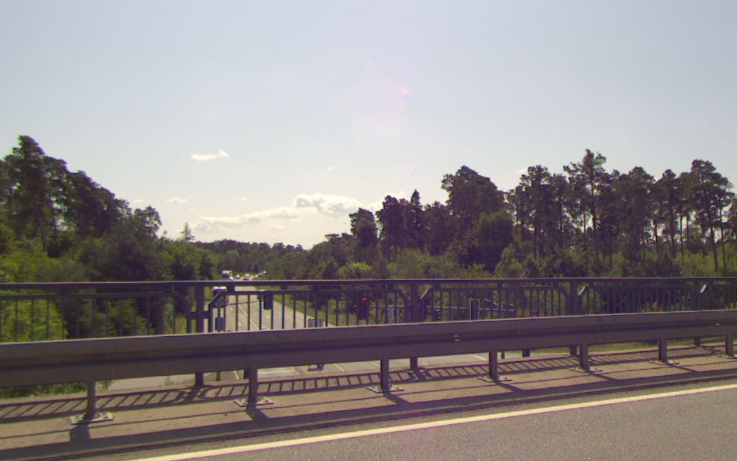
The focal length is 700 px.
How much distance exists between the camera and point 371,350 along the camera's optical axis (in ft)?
21.3

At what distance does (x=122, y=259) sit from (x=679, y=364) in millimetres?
74394

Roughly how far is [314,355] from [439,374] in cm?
180

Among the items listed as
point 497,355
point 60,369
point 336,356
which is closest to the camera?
point 60,369

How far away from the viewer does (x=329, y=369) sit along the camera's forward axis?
7.69m

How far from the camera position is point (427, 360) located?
8.31 m

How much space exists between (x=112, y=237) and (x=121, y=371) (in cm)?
7819

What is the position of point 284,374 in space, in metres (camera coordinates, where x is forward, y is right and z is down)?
(7.52, -0.88, 1.47)

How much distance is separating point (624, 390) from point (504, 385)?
126 centimetres

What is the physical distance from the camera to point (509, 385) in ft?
22.6

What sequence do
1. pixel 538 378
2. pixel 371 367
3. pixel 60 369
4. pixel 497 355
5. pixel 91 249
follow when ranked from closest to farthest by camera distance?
pixel 60 369 → pixel 538 378 → pixel 371 367 → pixel 497 355 → pixel 91 249

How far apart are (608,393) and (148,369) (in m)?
4.40

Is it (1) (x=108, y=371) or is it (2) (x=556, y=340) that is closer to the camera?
(1) (x=108, y=371)

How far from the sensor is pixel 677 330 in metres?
8.36

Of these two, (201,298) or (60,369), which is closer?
(60,369)

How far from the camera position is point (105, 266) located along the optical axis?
76.9 metres

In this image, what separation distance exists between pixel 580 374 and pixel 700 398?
1.29 m

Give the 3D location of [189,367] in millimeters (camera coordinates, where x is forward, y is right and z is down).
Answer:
(5827, -1452, 1079)

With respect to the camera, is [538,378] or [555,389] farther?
[538,378]

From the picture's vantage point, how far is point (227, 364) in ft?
19.4

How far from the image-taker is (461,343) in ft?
22.7

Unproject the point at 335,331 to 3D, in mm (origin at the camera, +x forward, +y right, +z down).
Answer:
(6312, -286, 879)

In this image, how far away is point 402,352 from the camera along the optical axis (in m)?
6.60
